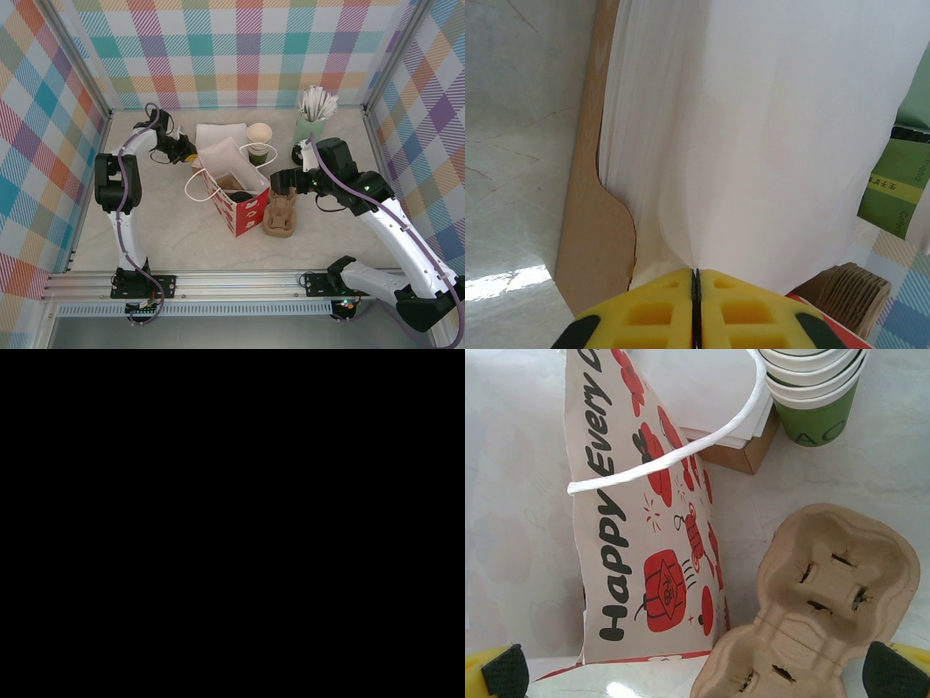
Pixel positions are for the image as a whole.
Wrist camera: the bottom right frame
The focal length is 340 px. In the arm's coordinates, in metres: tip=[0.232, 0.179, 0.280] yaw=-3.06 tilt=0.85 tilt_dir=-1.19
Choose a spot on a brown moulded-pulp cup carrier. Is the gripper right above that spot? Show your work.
Brown moulded-pulp cup carrier: at (807, 620)
Going straight down, the gripper lands at: (773, 658)
Offset right in the picture ~ 0.027 m
Offset up in the picture ~ 0.027 m
Picture right, in the arm's axes = (cos(yaw), sin(yaw)) = (cos(-3.06), sin(-3.06)) = (-0.997, -0.082)
Picture up, in the arm's axes = (-sin(yaw), cos(yaw)) = (0.082, -0.997)
Move = offset right * picture right + offset up * picture up = 0.027 * (-0.997, -0.082) + 0.027 * (0.082, -0.997) = (-0.025, -0.029) m
New position = tip + move = (0.232, 0.179) + (-0.025, -0.029) = (0.207, 0.150) m
Distance to move = sqrt((-0.025)**2 + (-0.029)**2) = 0.038 m
Lined up (within 0.02 m)? 0.038 >= 0.02, so no
